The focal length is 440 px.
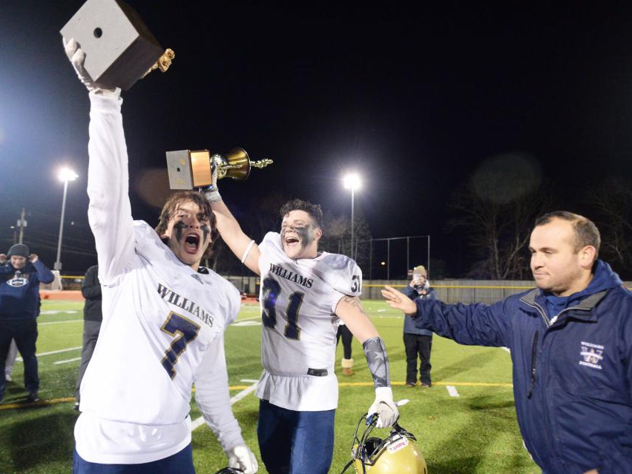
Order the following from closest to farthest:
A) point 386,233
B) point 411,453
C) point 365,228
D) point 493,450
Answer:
point 411,453, point 493,450, point 365,228, point 386,233

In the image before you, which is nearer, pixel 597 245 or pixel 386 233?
pixel 597 245

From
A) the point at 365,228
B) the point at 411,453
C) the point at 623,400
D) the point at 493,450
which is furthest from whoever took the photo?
the point at 365,228

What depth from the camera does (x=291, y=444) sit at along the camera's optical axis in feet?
10.00

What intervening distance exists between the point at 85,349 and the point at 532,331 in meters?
5.80

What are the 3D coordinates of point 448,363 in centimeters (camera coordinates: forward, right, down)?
(1127, 336, 322)

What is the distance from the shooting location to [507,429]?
20.4 feet

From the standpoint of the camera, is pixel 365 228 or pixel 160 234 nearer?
pixel 160 234

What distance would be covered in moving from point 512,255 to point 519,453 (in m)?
36.9

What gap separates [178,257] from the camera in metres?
2.38

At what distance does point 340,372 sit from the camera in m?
9.68

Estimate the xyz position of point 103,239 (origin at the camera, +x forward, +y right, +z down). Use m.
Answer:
(1.88, -0.90, 0.01)

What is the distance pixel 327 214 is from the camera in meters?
54.4

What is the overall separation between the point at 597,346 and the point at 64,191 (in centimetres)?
3861

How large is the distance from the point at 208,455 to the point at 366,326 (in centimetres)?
299

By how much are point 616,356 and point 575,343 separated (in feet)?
0.65

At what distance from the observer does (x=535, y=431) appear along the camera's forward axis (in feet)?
8.60

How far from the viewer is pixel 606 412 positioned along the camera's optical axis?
236cm

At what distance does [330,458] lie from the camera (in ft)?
9.88

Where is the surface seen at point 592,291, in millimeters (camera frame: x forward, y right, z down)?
(2545, 1586, 316)

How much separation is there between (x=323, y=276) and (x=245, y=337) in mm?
11870

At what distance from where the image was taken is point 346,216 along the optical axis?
178ft

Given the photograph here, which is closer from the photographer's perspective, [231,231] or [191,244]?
[191,244]
